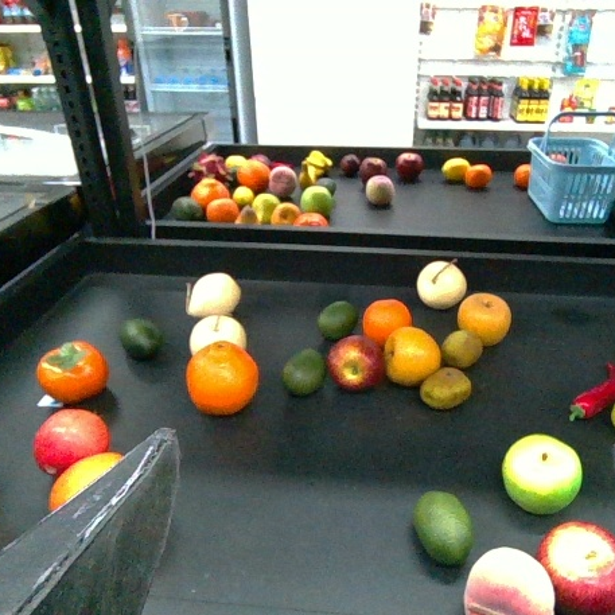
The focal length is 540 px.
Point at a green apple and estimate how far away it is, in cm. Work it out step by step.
Location: (541, 467)
Endpoints: (514, 500), (568, 446)
Size in the image = √((568 − 514)² + (500 − 446)²) = 76 px
Actual size ≈ 8.5 cm
Depth = focal length × actual size / size in the image = 540 × 8.5 / 76 = 60.4 cm
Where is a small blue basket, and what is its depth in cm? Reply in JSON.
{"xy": [573, 191], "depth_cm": 139.7}
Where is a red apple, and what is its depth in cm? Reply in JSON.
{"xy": [586, 561], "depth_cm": 47.3}
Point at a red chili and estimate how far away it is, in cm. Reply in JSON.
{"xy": [600, 396], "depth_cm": 73.7}
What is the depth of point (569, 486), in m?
0.565
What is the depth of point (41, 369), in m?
0.726
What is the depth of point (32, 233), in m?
0.963
